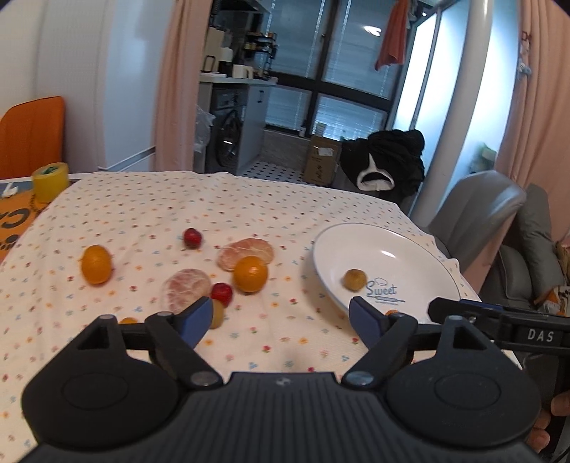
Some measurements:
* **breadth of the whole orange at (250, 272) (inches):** 1.4
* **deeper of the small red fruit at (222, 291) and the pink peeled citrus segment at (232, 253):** pink peeled citrus segment
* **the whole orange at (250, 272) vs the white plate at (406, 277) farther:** white plate
